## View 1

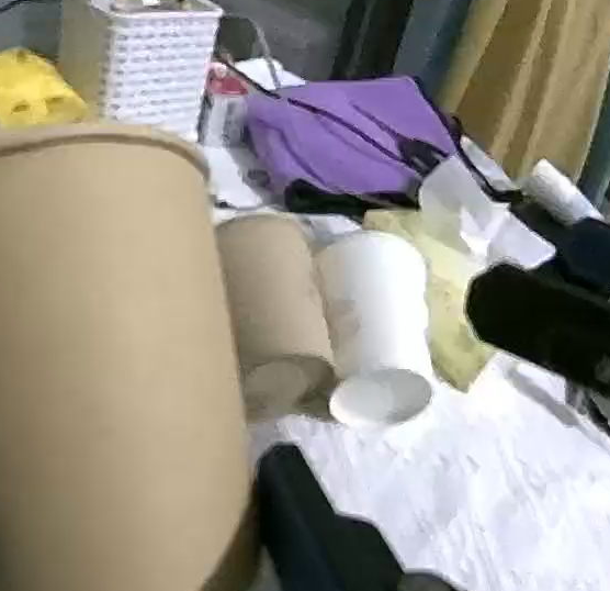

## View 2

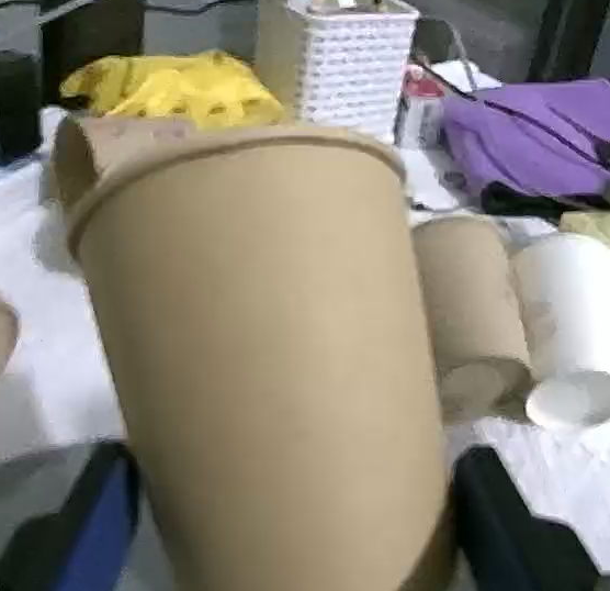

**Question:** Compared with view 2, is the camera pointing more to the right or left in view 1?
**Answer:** right

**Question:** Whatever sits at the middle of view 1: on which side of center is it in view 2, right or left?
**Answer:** right

